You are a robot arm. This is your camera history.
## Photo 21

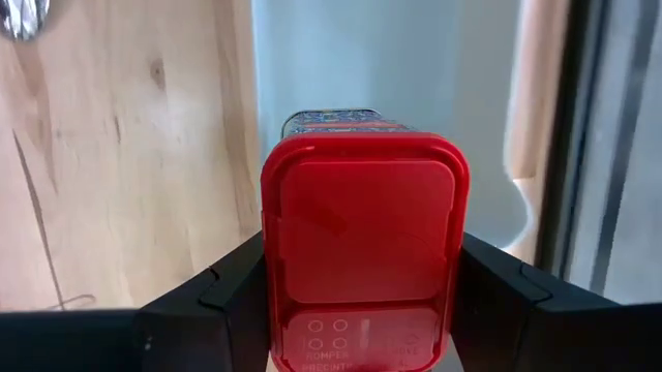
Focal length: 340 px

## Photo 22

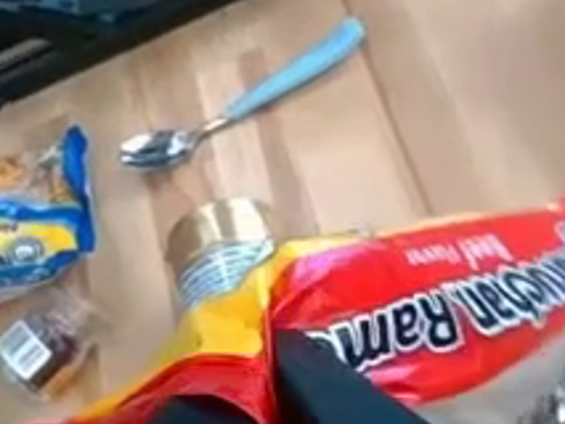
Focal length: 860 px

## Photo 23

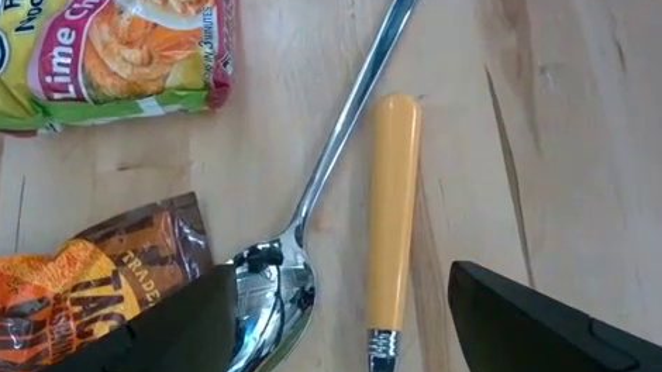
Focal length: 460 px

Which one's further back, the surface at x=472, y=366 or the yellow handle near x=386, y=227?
The yellow handle near x=386, y=227 is further away.
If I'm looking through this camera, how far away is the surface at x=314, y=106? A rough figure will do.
It's about 203 millimetres away.
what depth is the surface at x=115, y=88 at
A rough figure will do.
That's 176 millimetres.
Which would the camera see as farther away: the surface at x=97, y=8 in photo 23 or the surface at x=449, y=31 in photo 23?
I'd go with the surface at x=449, y=31 in photo 23.
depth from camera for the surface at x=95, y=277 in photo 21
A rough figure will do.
Estimated at 224 millimetres.
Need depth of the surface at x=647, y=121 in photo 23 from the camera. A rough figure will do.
Looks like 192 millimetres.
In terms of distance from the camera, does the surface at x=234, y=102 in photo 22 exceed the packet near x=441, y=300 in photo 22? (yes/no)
Yes
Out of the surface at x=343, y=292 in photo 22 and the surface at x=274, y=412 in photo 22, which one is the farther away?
Looks like the surface at x=343, y=292 in photo 22.
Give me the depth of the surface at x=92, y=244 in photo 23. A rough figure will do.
Its depth is about 182 millimetres.
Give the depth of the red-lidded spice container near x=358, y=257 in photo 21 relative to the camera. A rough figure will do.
Around 76 millimetres.
